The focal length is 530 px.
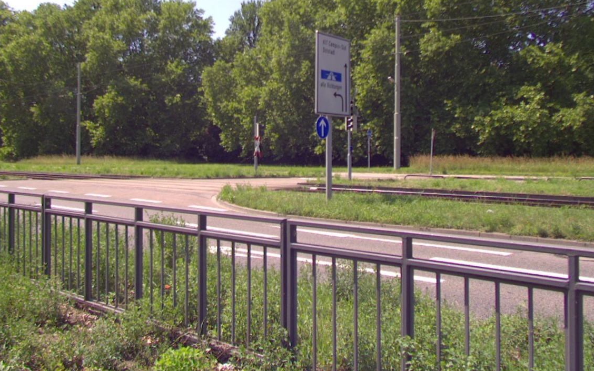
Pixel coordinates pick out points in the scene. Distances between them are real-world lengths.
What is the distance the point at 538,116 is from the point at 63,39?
5867 cm

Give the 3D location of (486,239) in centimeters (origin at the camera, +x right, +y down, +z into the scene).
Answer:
(359, 98, 1052)

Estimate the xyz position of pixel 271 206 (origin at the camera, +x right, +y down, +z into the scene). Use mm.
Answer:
(-690, 544, 14078)

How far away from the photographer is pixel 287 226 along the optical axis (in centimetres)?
1223

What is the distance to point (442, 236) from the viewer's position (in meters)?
11.0

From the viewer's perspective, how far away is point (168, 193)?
781 inches

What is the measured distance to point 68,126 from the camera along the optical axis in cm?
6286

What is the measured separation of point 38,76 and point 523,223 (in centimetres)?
6707

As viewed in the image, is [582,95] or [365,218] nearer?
[365,218]

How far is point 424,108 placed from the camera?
143ft

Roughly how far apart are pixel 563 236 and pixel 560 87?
34.6 m

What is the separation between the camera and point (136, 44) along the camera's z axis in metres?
64.7

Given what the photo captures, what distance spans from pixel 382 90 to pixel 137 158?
111ft

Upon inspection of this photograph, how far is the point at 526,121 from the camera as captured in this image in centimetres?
3756

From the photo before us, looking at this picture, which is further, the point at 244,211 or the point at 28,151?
the point at 28,151

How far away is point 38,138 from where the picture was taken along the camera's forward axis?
6516 cm

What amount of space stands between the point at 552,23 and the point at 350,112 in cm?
3495

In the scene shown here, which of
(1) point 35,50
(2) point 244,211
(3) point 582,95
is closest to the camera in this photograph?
(2) point 244,211

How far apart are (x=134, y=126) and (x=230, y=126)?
19.4 metres

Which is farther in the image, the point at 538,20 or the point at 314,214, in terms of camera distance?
the point at 538,20

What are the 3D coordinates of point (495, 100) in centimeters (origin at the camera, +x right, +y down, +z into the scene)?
(1519, -642, 4173)

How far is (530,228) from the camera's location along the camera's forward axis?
1025 cm

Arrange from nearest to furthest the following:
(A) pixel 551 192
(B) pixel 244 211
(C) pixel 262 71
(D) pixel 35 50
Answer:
(B) pixel 244 211 → (A) pixel 551 192 → (C) pixel 262 71 → (D) pixel 35 50
